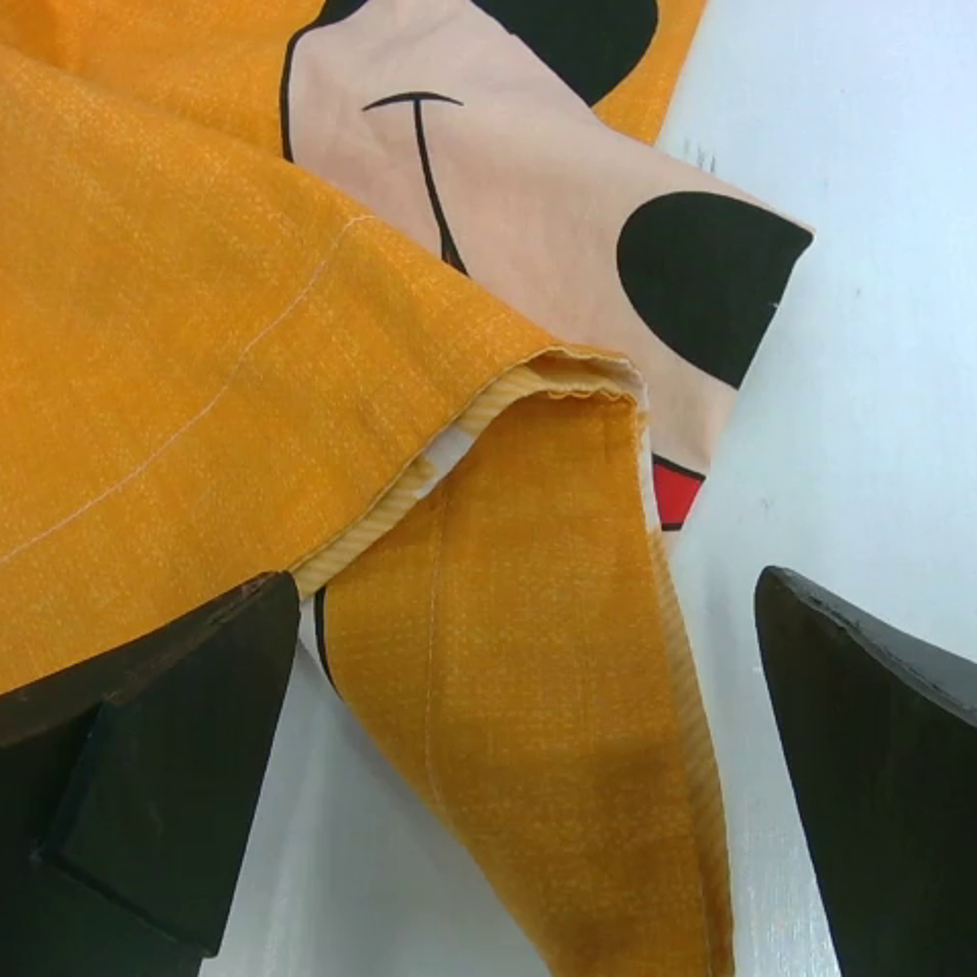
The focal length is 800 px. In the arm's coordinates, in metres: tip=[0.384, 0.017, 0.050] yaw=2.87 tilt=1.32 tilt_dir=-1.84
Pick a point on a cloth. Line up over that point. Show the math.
Cloth: at (161, 371)
Where the gripper would land: (522, 606)
Offset right in the image: about -0.086 m
Offset up in the image: about 0.059 m
Image right, in the arm's axes = (cos(yaw), sin(yaw)) = (cos(2.87), sin(2.87)) = (-0.963, 0.268)
Image up, in the arm's axes = (-sin(yaw), cos(yaw)) = (-0.268, -0.963)
Move = offset right * image right + offset up * image up = -0.086 * (-0.963, 0.268) + 0.059 * (-0.268, -0.963) = (0.067, -0.080) m
Goal = tip + move = (0.384, 0.017) + (0.067, -0.080) = (0.451, -0.063) m
Distance to move = sqrt(0.067^2 + (-0.080)^2) = 0.104 m
Lined up before the move (within 0.02 m)? 0.104 >= 0.02, so no
